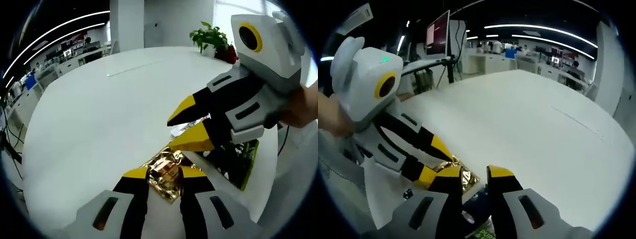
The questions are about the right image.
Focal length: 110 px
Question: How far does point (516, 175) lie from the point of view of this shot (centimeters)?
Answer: 14.0 cm.

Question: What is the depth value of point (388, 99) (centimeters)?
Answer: 8.7 cm.

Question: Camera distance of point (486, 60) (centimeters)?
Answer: 245.9 cm.

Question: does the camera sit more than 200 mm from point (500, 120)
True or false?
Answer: True.

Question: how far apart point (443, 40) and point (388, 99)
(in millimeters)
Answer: 445 mm.

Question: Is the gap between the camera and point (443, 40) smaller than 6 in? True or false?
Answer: False.

